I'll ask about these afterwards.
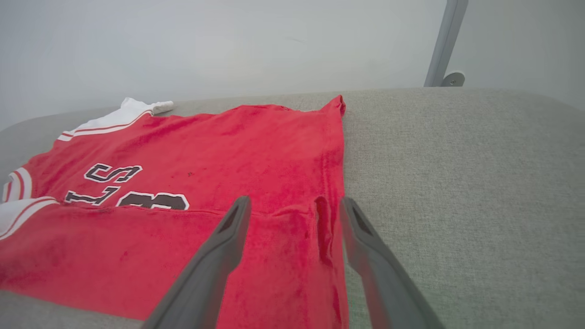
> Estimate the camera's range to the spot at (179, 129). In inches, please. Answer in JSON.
{"estimate_in": 11.5}
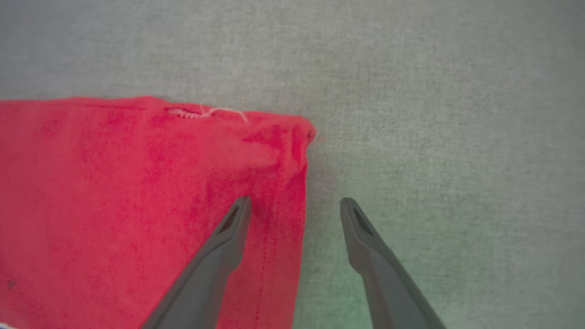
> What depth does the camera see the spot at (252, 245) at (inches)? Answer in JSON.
{"estimate_in": 4.3}
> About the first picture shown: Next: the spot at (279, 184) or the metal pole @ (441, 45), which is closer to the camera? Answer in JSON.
{"estimate": "spot at (279, 184)"}
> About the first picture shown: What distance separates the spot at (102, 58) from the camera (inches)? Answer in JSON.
{"estimate_in": 19.3}
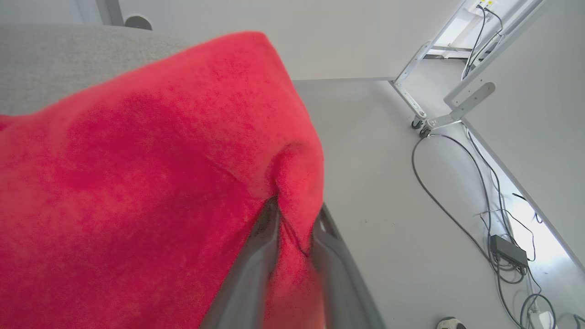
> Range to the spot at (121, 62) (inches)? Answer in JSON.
{"estimate_in": 7.6}
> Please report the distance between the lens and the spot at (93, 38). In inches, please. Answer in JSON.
{"estimate_in": 7.8}
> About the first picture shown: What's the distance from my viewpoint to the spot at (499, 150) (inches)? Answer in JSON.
{"estimate_in": 8.0}
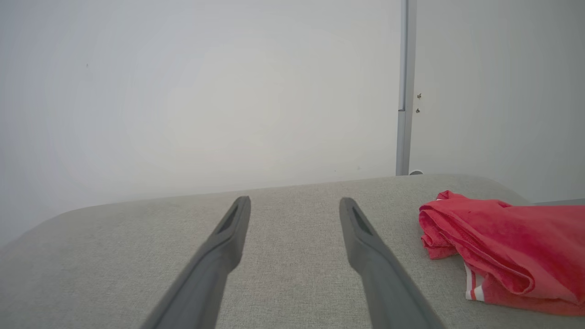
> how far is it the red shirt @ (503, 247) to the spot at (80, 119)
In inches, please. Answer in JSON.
{"estimate_in": 36.7}
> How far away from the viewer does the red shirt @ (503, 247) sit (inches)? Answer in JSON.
{"estimate_in": 7.9}
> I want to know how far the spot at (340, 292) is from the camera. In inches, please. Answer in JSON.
{"estimate_in": 9.3}
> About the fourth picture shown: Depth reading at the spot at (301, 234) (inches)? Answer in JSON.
{"estimate_in": 12.9}
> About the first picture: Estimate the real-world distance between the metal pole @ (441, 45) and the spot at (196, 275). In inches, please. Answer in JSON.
{"estimate_in": 20.4}
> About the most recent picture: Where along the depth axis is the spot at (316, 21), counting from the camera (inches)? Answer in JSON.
{"estimate_in": 20.0}
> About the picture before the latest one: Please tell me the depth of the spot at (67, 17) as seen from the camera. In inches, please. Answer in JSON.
{"estimate_in": 12.0}
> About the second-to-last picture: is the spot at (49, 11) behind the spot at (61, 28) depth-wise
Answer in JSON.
{"estimate": true}
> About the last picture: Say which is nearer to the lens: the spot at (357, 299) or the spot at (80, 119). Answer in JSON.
{"estimate": "spot at (357, 299)"}
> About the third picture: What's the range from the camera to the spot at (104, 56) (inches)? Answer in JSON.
{"estimate_in": 7.5}
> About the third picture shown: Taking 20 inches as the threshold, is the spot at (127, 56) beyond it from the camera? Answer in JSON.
{"estimate": false}
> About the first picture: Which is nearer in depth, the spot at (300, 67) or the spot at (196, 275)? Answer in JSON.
{"estimate": "spot at (196, 275)"}
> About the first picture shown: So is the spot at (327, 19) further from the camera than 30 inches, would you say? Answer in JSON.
{"estimate": false}
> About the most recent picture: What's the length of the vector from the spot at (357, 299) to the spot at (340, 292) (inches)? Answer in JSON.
{"estimate_in": 0.7}
